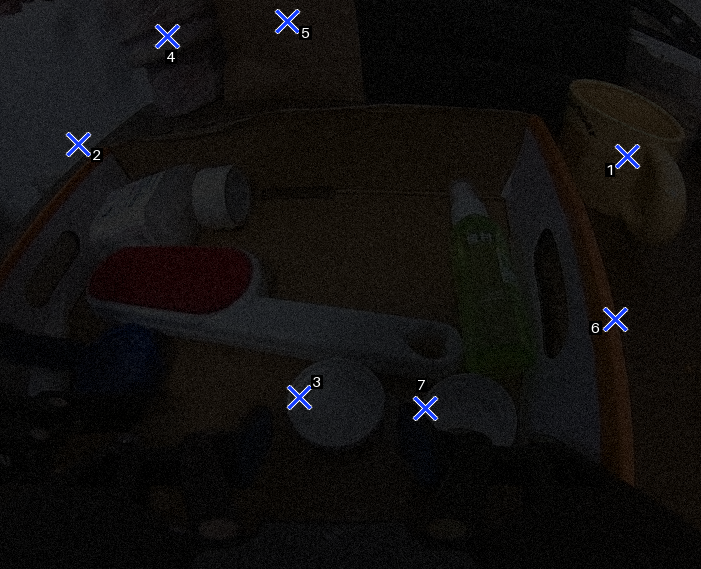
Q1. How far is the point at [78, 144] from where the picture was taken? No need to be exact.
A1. Seen from the camera, the point at [78, 144] lies at a depth of 74 centimetres.

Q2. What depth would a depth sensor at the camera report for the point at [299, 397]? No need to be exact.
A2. In this image, the depth of the point at [299, 397] is roughly 15 centimetres.

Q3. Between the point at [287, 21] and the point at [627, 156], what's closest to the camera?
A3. From the camera's viewpoint, the closer of the point at [287, 21] and the point at [627, 156] is the point at [627, 156].

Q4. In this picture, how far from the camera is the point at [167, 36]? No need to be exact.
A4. The distance between the lens and the point at [167, 36] is 37 centimetres.

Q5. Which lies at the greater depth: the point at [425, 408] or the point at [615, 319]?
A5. Seen from the camera, of the point at [425, 408] and the point at [615, 319] the further one is the point at [425, 408].

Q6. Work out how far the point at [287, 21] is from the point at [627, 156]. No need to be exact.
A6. distance from the point at [287, 21] to the point at [627, 156] is roughly 36 centimetres

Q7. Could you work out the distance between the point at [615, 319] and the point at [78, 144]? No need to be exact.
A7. Between the point at [615, 319] and the point at [78, 144], the distance is 105 centimetres.

